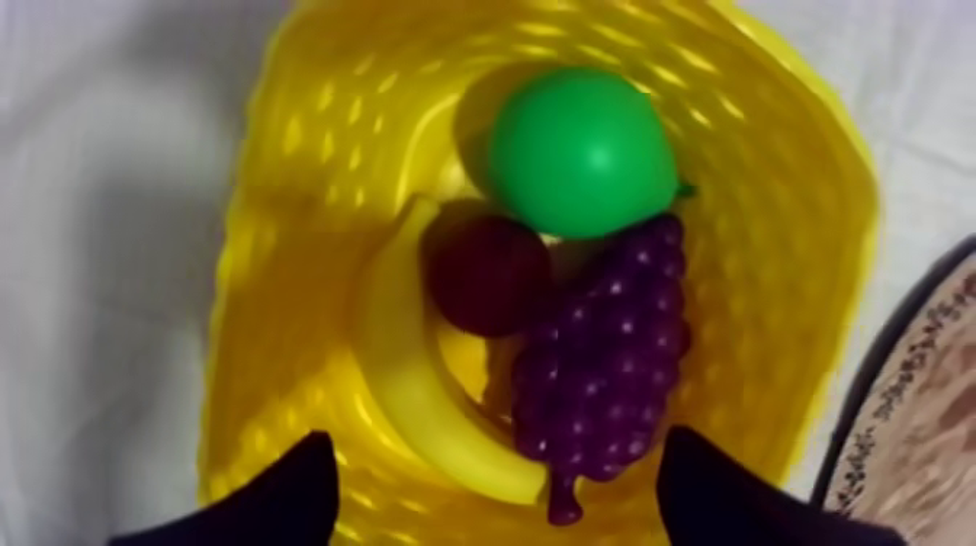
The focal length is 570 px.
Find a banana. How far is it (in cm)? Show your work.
Pixel: (449, 434)
Edge pixels: (383, 247), (482, 493)
Apparent size = sqrt((482 - 383)**2 + (493 - 247)**2) = 265 px
Real size ~ 11.6 cm
Depth = focal length * real size / apparent size = 570 * 11.6 / 265 = 25.0 cm
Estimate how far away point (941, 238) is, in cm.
25.0
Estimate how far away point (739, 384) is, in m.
0.199
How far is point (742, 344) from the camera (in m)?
0.201
